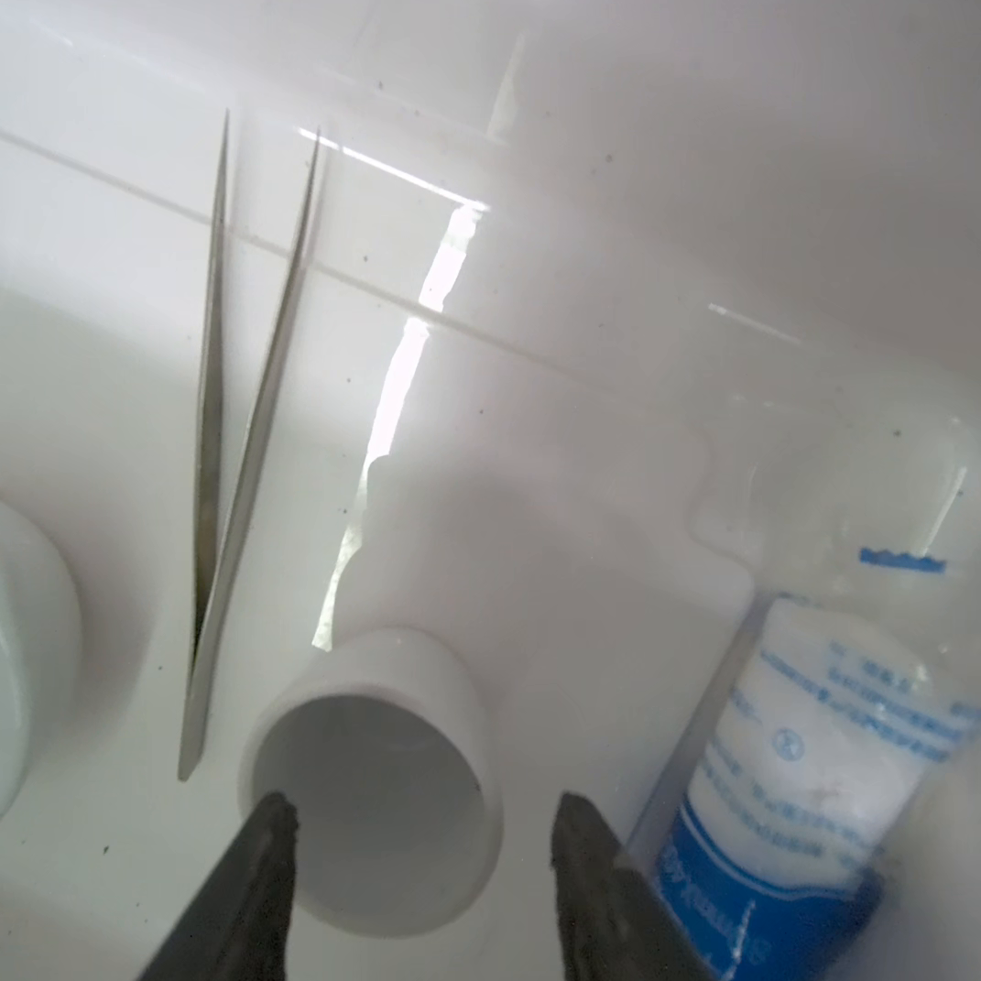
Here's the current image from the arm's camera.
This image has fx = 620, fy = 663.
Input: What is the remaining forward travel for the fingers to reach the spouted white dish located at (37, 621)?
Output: 2.9 cm more.
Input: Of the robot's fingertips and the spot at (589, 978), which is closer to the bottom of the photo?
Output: The spot at (589, 978) is nearer the bottom of the photo than the robot's fingertips.
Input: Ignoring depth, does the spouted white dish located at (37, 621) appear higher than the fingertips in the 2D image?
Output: Yes.
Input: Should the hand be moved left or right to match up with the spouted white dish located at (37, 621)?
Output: The spouted white dish located at (37, 621)? left.
